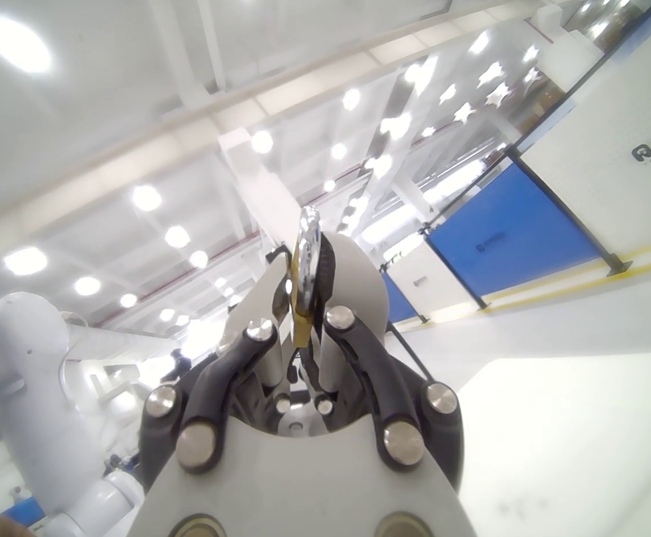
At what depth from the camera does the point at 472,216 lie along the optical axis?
2900mm

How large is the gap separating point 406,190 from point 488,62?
7.637 feet

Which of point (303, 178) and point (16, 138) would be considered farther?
point (303, 178)

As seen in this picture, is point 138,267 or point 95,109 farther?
point 138,267

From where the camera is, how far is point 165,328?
563.6cm

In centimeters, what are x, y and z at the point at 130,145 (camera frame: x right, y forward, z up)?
(-171.7, 222.4, 108.3)

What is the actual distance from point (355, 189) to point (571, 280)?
3.702 metres

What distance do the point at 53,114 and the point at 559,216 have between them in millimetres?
4004

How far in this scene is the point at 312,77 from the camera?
2.668 meters

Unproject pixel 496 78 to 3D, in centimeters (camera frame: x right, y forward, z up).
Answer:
(283.9, 441.6, 313.9)

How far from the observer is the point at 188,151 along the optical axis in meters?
2.280

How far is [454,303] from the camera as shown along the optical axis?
12.180 ft

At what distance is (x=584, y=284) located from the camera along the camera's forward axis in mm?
2155

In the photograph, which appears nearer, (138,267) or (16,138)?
(16,138)

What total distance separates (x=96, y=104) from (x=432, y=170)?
18.088ft

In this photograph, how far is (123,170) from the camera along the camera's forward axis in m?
2.155

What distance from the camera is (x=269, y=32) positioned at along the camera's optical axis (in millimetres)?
2311
